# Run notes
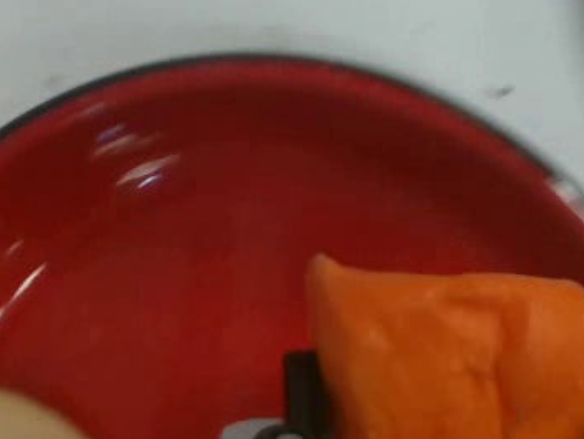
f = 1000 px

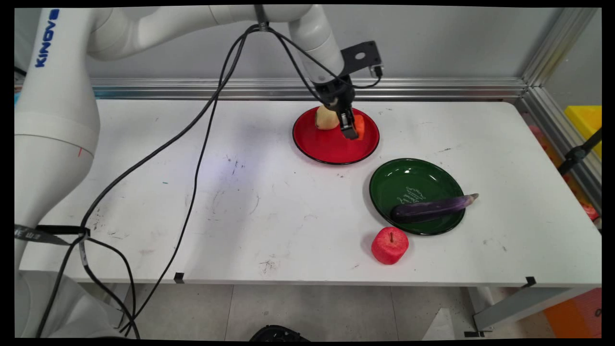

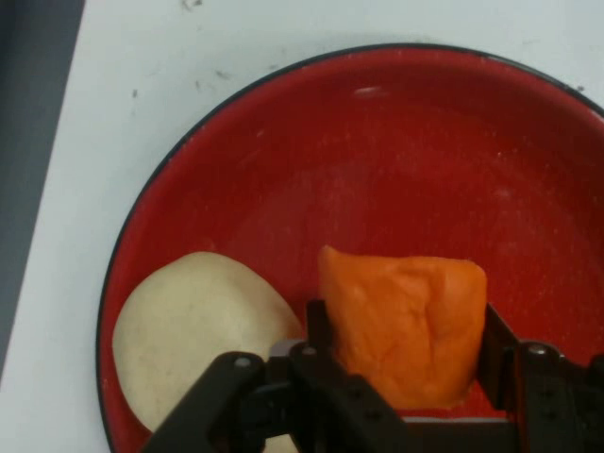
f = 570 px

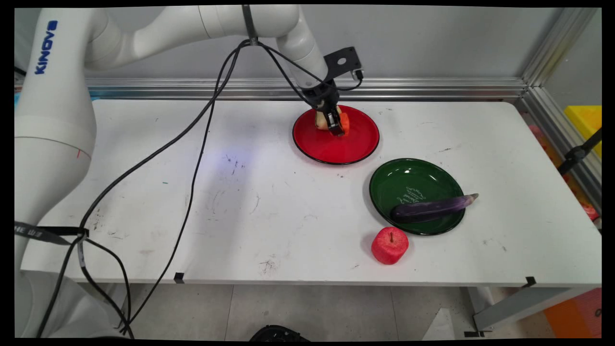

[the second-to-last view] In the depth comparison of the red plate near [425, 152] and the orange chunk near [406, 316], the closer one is the orange chunk.
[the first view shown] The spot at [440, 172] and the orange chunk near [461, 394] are 133 millimeters apart.
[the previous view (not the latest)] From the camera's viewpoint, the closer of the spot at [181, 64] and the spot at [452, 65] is the spot at [452, 65].
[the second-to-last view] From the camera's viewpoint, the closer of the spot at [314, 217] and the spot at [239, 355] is the spot at [239, 355].
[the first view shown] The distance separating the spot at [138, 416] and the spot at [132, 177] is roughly 72 millimeters.
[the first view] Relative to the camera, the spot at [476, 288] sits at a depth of 161 millimeters.
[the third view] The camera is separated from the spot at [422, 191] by 259 millimeters.
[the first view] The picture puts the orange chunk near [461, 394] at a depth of 156 millimeters.
